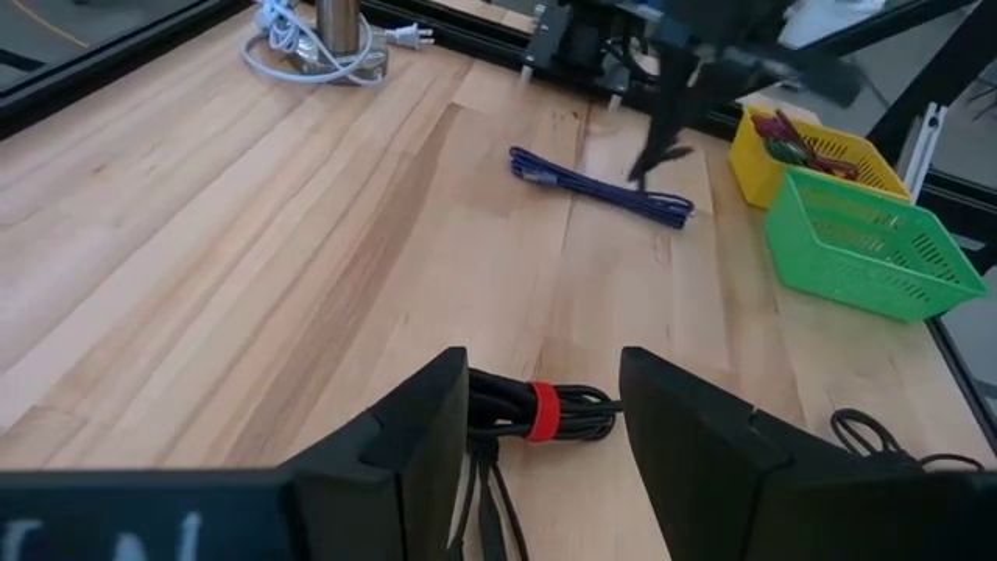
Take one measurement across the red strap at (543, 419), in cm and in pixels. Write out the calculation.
Physical size ≈ 2.9 cm
Edges: (542, 441), (547, 383)
Size in the image = √((547 - 542)² + (441 - 383)²) = 58 px
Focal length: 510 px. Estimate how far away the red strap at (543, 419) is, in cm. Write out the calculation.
Distance = focal length × physical size / size in the image = 510 × 2.9 / 58 = 25.5 cm
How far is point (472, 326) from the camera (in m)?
0.33
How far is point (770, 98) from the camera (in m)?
0.71
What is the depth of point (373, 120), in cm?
45.3
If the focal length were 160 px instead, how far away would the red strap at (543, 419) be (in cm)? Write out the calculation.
Distance = focal length × physical size / size in the image = 160 × 2.9 / 58 = 8.0 cm
